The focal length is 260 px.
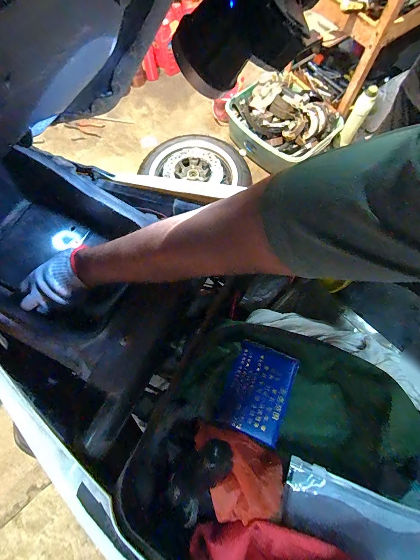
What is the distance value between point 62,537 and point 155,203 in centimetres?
116.4

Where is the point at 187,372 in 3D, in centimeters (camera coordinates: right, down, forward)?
(-2.9, 11.9, 33.8)

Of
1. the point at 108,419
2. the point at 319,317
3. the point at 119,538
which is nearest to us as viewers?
the point at 119,538

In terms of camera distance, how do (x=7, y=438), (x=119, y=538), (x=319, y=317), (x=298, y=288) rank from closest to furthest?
1. (x=119, y=538)
2. (x=319, y=317)
3. (x=298, y=288)
4. (x=7, y=438)

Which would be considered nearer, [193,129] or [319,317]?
[319,317]

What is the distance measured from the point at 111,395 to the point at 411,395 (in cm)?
36.6

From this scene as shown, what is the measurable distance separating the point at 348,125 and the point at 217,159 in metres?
0.586

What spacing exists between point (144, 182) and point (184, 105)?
1.977 feet

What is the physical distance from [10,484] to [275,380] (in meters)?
1.102

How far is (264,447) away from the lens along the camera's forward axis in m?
0.289

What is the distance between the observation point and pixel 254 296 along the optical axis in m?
0.406

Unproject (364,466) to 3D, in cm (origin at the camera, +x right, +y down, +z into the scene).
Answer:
(15.4, 18.6, 26.2)

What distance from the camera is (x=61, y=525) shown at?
0.892 meters

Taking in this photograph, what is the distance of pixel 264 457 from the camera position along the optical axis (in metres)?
0.282

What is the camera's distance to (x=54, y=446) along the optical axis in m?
0.296

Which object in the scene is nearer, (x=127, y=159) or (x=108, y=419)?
(x=108, y=419)

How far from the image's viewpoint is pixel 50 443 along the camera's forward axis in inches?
11.87

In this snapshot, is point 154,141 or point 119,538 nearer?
point 119,538

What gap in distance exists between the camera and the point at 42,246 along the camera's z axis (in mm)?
482

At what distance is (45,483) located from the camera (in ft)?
2.879

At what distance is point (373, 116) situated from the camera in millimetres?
1212

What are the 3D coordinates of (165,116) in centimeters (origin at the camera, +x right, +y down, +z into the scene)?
(-22.8, -83.2, 134.5)

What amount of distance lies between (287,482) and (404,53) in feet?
5.640
